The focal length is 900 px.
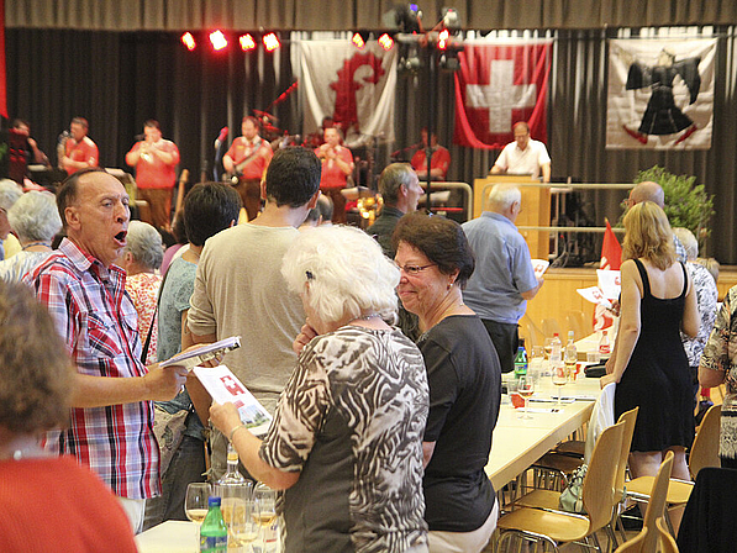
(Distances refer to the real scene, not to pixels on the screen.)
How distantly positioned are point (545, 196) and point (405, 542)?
8.39m

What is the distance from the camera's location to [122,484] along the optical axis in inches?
89.2

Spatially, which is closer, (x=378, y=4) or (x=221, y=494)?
(x=221, y=494)

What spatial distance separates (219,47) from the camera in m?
13.8

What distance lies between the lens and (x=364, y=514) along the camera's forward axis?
1.84 metres

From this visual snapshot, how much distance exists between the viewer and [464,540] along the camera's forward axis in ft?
7.89

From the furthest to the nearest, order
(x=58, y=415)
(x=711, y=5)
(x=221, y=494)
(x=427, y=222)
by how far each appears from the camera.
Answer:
1. (x=711, y=5)
2. (x=427, y=222)
3. (x=221, y=494)
4. (x=58, y=415)

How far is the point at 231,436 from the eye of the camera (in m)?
2.03

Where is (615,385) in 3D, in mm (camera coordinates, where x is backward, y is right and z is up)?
(-4439, 1215, -537)

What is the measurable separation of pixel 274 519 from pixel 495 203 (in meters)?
3.79

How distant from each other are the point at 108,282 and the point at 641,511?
3.68 m

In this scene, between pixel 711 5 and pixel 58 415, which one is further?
pixel 711 5

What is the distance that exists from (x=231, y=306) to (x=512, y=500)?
75.1 inches

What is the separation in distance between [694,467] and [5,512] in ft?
12.4

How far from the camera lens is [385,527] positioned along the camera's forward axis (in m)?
1.86

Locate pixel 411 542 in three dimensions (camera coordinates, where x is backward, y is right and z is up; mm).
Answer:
(-1903, 91, -561)

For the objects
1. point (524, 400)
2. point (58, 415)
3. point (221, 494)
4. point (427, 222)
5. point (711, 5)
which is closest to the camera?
point (58, 415)

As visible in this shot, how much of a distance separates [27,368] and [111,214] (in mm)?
1371

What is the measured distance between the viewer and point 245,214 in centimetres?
1253

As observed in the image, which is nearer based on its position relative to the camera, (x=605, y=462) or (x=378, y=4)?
(x=605, y=462)

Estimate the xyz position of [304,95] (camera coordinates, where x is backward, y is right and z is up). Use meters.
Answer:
(-14.56, -1.03, 2.92)

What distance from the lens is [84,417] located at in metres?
2.23

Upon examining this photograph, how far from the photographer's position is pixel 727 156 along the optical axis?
13473 mm
